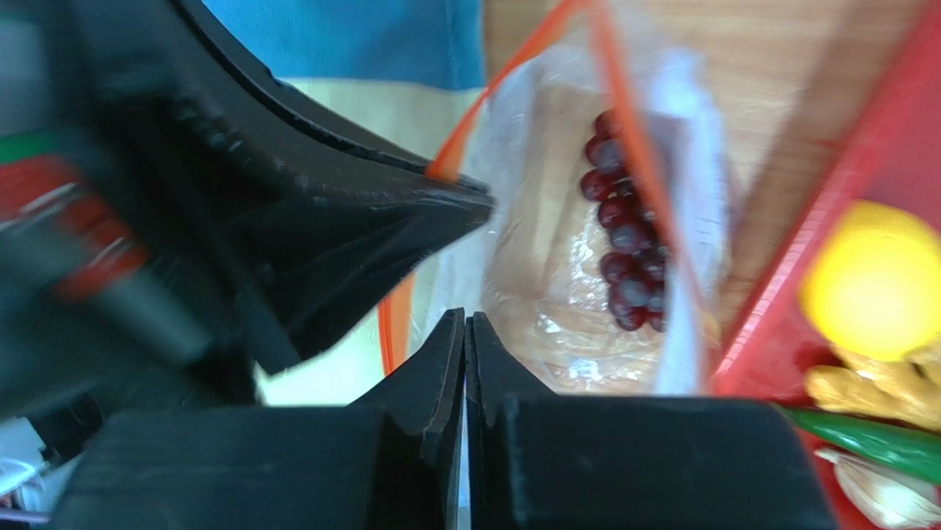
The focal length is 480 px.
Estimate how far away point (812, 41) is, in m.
0.270
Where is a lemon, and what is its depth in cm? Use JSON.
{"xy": [870, 289], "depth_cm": 23.7}
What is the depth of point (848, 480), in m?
0.297
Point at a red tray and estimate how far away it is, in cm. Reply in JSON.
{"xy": [887, 168], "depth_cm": 27.2}
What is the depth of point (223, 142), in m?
0.077
